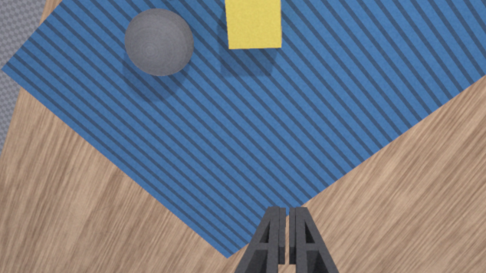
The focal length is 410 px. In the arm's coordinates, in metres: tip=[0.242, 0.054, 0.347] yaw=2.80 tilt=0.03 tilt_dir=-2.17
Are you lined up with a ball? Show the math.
Ball: pixel (159, 42)
Spot straight below the gripper: (286, 33)
Error right in the image ~ -0.101 m
Error up in the image ~ 0.004 m
Image right, in the arm's axes = (cos(yaw), sin(yaw)) = (cos(2.80), sin(2.80)) = (-0.942, 0.335)
Image up, in the arm's axes = (-sin(yaw), cos(yaw)) = (-0.335, -0.942)
Move = error right * image right + error up * image up = -0.101 * (-0.942, 0.335) + 0.004 * (-0.335, -0.942) = (0.094, -0.038) m
New position = tip + move = (0.242, 0.054) + (0.094, -0.038) = (0.336, 0.016) m
Length of the move = sqrt(0.094**2 + (-0.038)**2) = 0.101 m
Lined up (within 0.02 m)? 0.101 >= 0.02, so no
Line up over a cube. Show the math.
Cube: pixel (254, 18)
Spot straight below the gripper: (286, 33)
Error right in the image ~ -0.026 m
Error up in the image ~ 0.022 m
Image right, in the arm's axes = (cos(yaw), sin(yaw)) = (cos(2.80), sin(2.80)) = (-0.942, 0.335)
Image up, in the arm's axes = (-sin(yaw), cos(yaw)) = (-0.335, -0.942)
Move = error right * image right + error up * image up = -0.026 * (-0.942, 0.335) + 0.022 * (-0.335, -0.942) = (0.017, -0.029) m
New position = tip + move = (0.242, 0.054) + (0.017, -0.029) = (0.259, 0.025) m
Length of the move = sqrt(0.017**2 + (-0.029)**2) = 0.034 m
Lined up before moving (within 0.02 m)? 0.034 >= 0.02, so no
